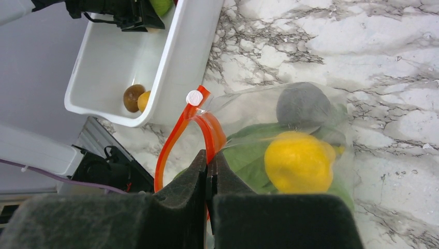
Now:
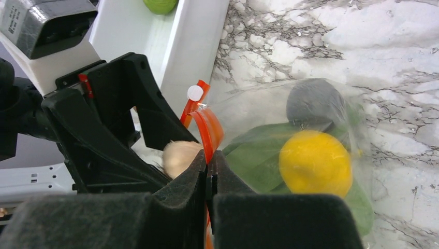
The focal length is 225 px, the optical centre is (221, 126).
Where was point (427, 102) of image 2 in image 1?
[393, 102]
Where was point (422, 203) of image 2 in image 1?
[388, 188]
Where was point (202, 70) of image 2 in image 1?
[195, 72]
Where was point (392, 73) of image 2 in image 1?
[364, 77]
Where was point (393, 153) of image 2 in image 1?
[366, 146]
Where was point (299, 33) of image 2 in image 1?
[285, 40]
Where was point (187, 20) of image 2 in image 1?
[184, 23]
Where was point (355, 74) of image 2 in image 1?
[334, 77]
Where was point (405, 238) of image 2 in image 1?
[375, 219]
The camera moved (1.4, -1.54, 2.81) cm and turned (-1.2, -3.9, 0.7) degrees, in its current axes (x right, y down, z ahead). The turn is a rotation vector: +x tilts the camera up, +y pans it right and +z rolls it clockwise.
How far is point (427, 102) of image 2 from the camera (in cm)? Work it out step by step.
Same point in image 1: (393, 102)
Lens distortion: small
Without the rotation = (393, 102) rotated by (1.2, 3.9, -0.7) degrees = (419, 93)
Disparity in y = 93 - 102 = -9 px, too small to triangulate
Depth by eye: about 27.7 cm
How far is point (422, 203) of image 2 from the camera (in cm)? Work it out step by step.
Same point in image 1: (388, 188)
Lens distortion: small
Without the rotation = (388, 188) rotated by (1.2, 3.9, -0.7) degrees = (413, 184)
Disparity in y = 184 - 203 = -19 px
Pixels from centre = 184 - 126 = 58 px
Depth = (focal length * move down - pixels from centre * move ahead) / disparity = (225 * (-1.54) - 58 * 2.81) / (-19) = (-346.5 - 162.98) / (-19) = -509.48 / (-19) = 26.8 cm
